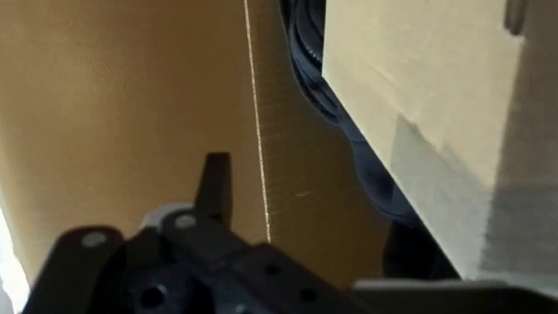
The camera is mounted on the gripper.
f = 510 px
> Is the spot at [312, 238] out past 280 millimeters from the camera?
Yes
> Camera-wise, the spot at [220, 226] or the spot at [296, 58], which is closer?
The spot at [220, 226]
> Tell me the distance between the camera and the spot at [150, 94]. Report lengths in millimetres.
381 millimeters
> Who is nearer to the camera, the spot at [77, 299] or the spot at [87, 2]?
The spot at [77, 299]
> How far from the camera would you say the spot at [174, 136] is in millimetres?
393 millimeters
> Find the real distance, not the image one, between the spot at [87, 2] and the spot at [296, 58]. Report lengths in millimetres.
154 millimeters
